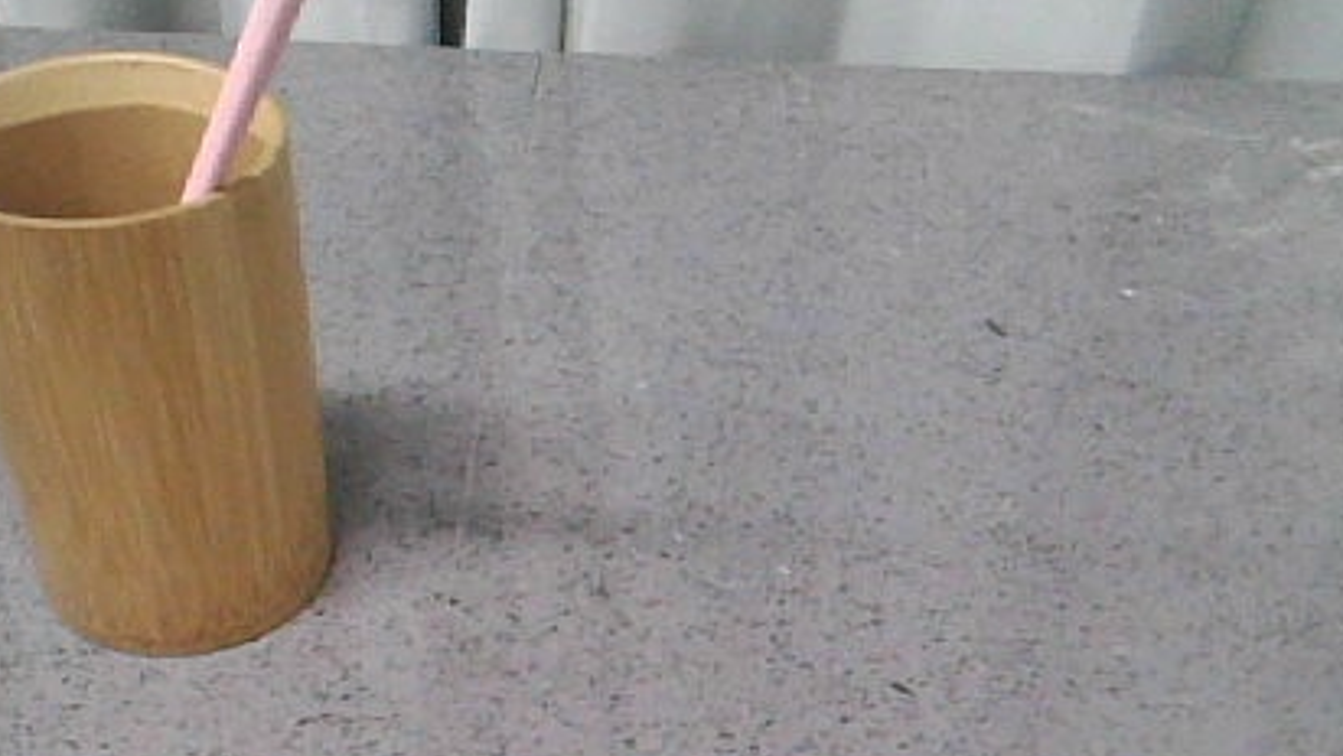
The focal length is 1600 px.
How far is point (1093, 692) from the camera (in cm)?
41.8
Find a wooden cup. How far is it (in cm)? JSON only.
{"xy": [138, 340], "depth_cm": 34.7}
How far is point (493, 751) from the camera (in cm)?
39.9
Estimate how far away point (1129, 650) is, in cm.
42.9
